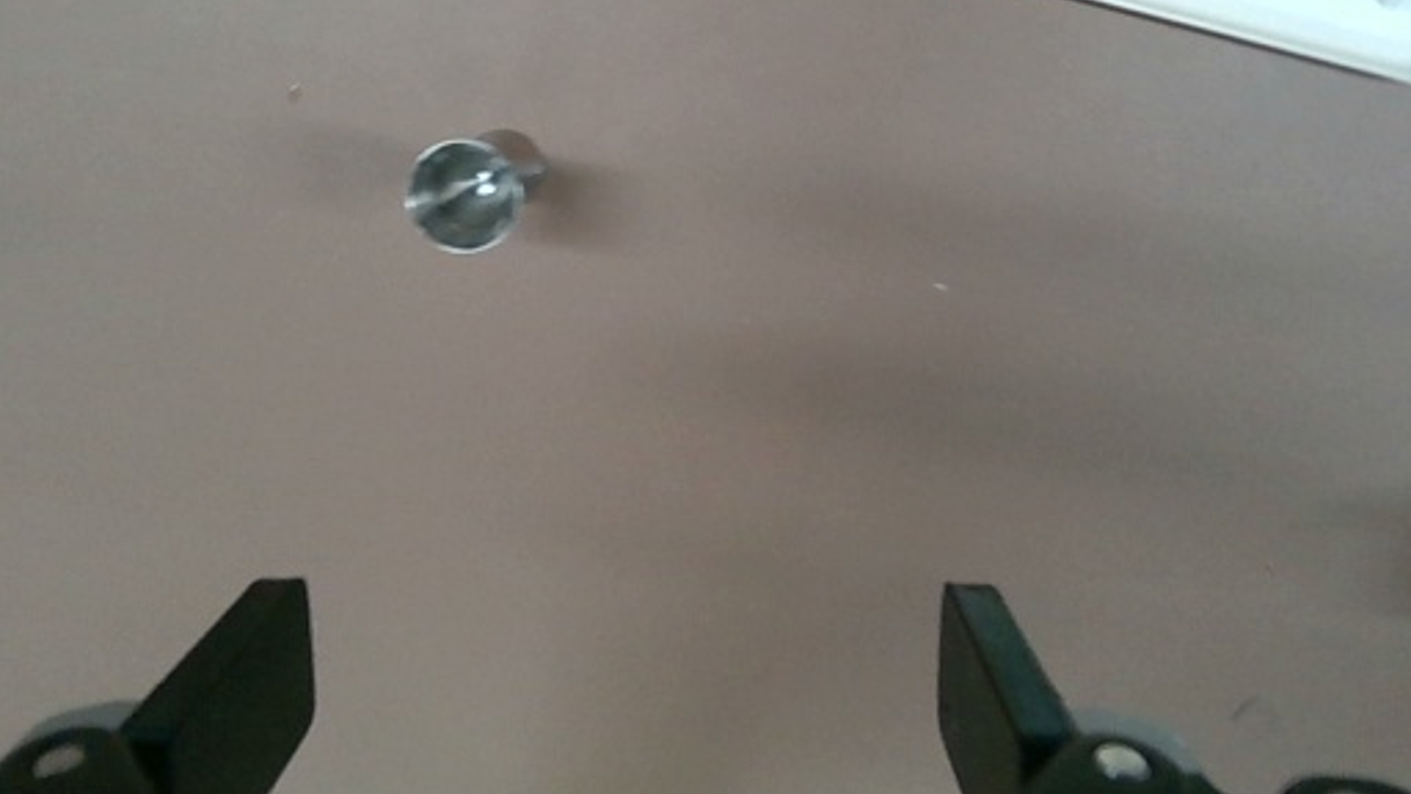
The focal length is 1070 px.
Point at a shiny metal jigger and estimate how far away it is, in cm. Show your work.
Pixel: (467, 197)
Edge pixels: (419, 155), (520, 213)
Size in pixels = √((520 − 419)² + (213 − 155)²) = 116 px
True size ≈ 4.9 cm
Distance = focal length × true size / size in pixels = 1070 × 4.9 / 116 = 45.2 cm
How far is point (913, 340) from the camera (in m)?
0.585
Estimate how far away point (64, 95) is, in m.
0.553
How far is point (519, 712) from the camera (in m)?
0.622
